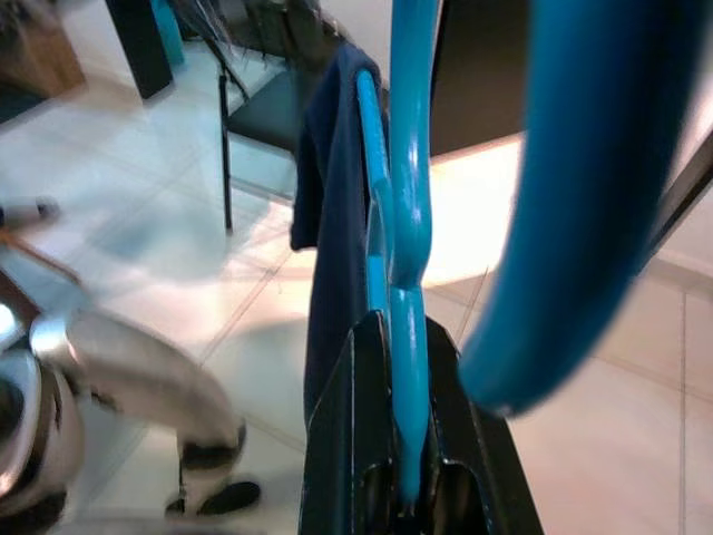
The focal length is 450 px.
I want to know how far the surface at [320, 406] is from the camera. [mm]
Depth: 76 millimeters.

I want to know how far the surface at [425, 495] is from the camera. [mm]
Depth: 67 millimeters.

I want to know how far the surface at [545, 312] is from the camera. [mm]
Depth: 60 millimeters.

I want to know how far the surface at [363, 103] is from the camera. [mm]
Depth: 144 millimeters.

